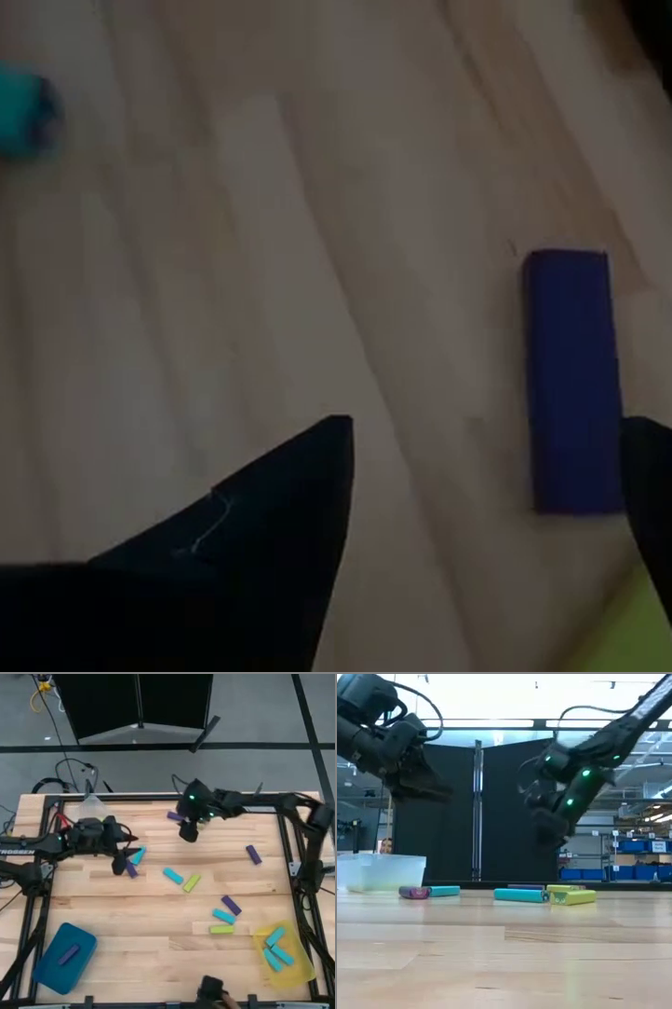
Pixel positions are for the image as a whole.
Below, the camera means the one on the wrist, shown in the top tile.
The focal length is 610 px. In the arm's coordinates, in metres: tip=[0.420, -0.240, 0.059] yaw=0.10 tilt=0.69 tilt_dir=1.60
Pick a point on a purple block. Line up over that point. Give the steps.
Purple block: pixel (575, 380)
Spot straight below the gripper: (450, 481)
Offset right in the picture ≈ 0.033 m
Offset up in the picture ≈ 0.026 m
Picture right, in the arm's axes = (cos(yaw), sin(yaw)) = (cos(0.10), sin(0.10)) = (0.995, 0.100)
Picture up, in the arm's axes = (-sin(yaw), cos(yaw)) = (-0.100, 0.995)
Move = offset right × picture right + offset up × picture up = 0.033 × (0.995, 0.100) + 0.026 × (-0.100, 0.995) = (0.030, 0.029) m
New position = tip + move = (0.420, -0.240) + (0.030, 0.029) = (0.450, -0.211) m
Distance to move = √(0.030² + 0.029²) = 0.042 m
Lined up already (within 0.02 m)? 0.042 ≥ 0.02, so no
